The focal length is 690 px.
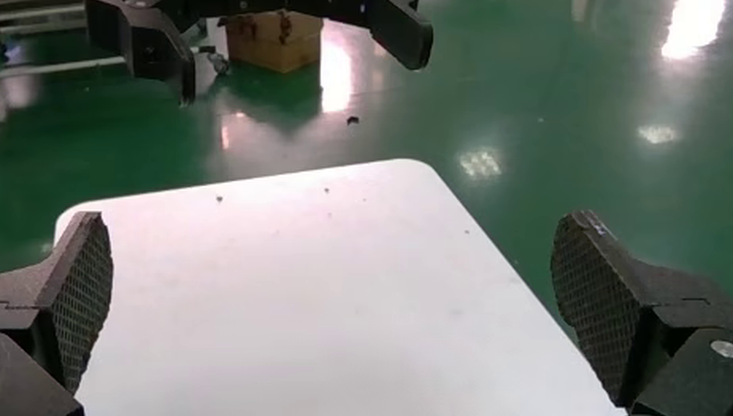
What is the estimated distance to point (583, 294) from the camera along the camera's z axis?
0.14 m

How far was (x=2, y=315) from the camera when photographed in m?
0.10

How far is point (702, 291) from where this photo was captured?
0.12 meters

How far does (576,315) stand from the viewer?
5.72 inches

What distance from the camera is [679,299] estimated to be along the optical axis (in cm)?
12.0

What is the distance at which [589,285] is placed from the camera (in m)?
0.14

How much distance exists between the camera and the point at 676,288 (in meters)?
0.12
